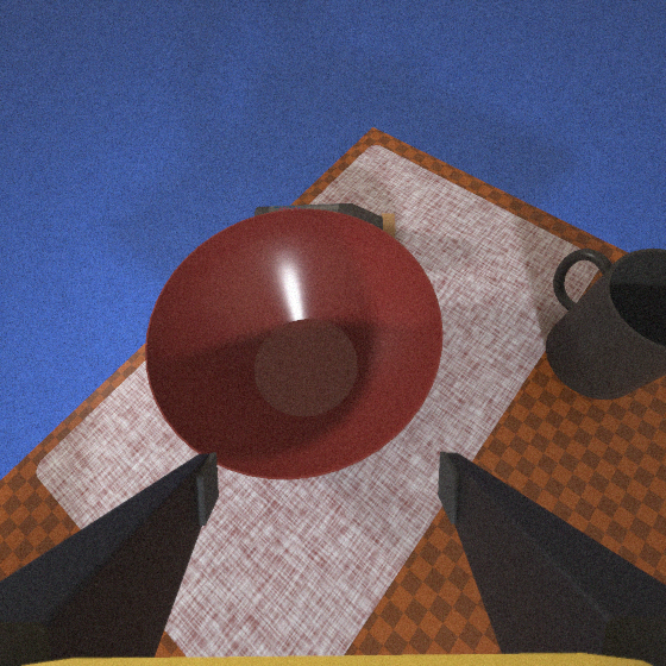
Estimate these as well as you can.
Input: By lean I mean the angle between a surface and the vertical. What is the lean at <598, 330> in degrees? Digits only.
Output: 0
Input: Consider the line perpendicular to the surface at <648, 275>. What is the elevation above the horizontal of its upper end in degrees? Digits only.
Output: 0
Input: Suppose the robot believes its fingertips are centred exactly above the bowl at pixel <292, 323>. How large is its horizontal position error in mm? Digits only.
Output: 140
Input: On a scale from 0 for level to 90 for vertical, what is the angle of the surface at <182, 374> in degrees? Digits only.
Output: 58
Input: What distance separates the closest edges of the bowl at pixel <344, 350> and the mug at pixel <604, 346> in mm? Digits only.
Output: 122
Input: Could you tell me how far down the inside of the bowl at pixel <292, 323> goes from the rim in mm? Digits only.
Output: 94
